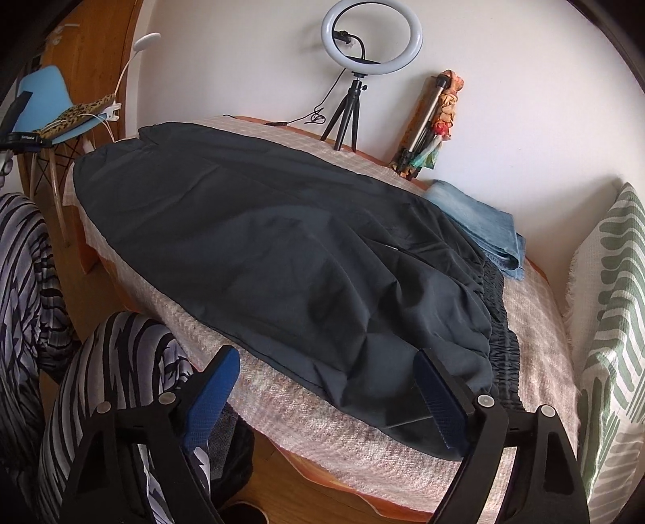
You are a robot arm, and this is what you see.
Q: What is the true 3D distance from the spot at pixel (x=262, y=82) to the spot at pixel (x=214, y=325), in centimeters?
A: 89.1 cm.
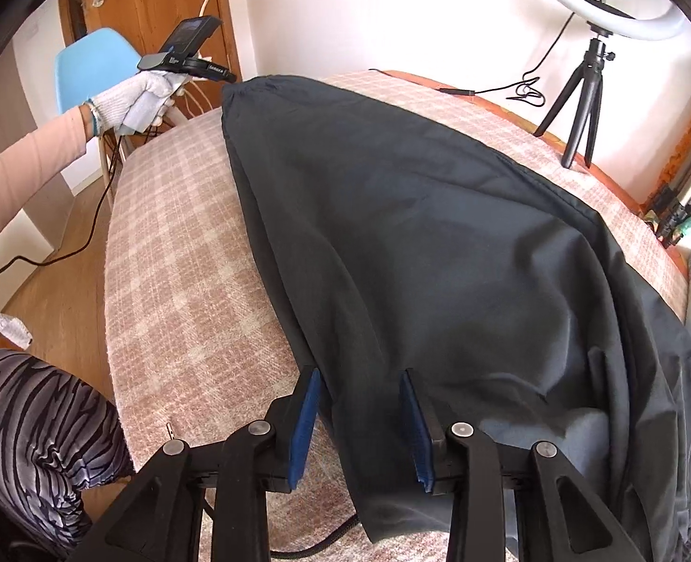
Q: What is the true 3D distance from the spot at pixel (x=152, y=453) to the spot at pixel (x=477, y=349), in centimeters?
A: 19.8 cm.
